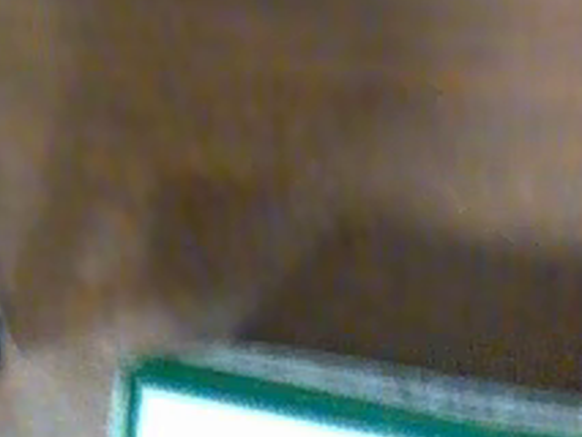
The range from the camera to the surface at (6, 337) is 206 millimeters.
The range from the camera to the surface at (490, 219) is 150 millimeters.
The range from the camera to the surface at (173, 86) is 177 millimeters.
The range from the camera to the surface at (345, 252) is 163 millimeters.
